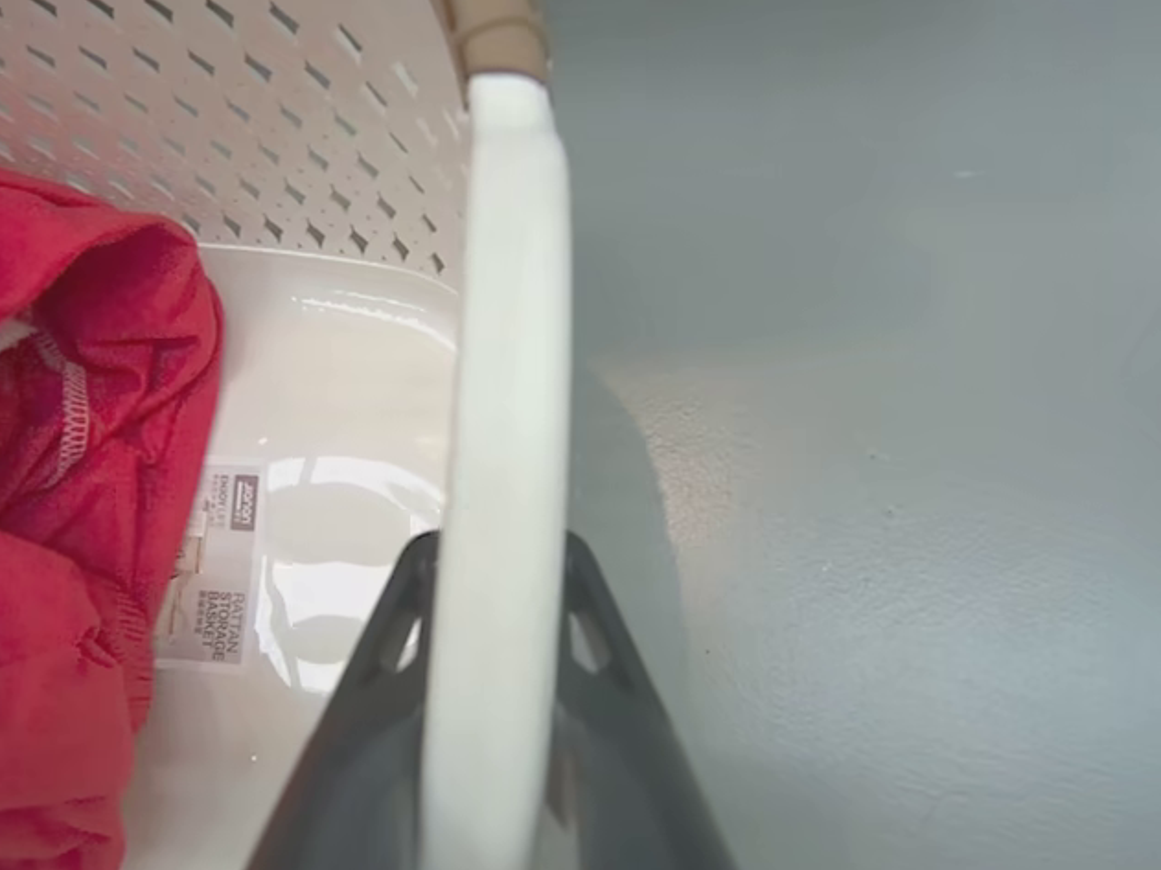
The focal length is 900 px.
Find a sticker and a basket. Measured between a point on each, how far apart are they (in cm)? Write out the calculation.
Sticker: pixel (205, 615), depth ≈ 23.8 cm
Basket: pixel (181, 2), depth ≈ 17.7 cm
Offset in the image plane ≈ 12.8 cm
Depth offset = 23.8 − 17.7 = 6.1 cm
Straight-line distance = √(offset in the image plane² + depth offset²) = √(12.8² + 6.1²) = 14.2 cm
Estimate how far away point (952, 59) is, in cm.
23.5
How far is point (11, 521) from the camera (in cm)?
22.0
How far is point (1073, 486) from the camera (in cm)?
21.8
